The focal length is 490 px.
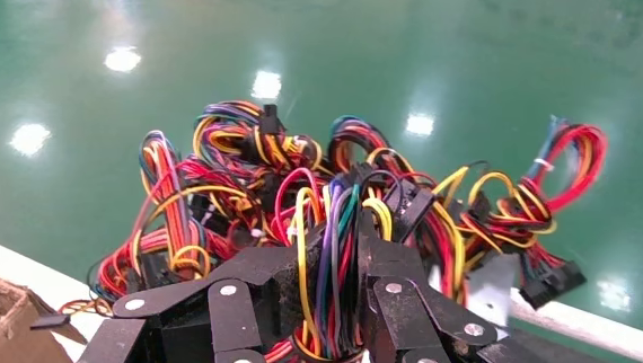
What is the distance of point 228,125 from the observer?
0.368 meters

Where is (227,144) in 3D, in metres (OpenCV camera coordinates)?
(-0.069, -0.026, 0.363)

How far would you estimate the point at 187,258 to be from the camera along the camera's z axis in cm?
27.6

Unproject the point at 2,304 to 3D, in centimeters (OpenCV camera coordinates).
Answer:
(-25.6, 9.9, 38.1)

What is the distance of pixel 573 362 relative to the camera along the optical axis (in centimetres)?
50.3

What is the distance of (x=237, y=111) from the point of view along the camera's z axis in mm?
394

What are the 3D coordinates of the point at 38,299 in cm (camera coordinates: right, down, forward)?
(-22.8, 9.5, 38.5)

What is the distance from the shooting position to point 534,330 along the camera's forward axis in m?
0.522

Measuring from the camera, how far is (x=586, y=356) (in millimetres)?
506

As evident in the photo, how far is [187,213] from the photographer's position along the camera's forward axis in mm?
294

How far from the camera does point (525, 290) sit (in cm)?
36.9

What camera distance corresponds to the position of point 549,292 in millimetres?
372

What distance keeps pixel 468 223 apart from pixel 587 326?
0.188m
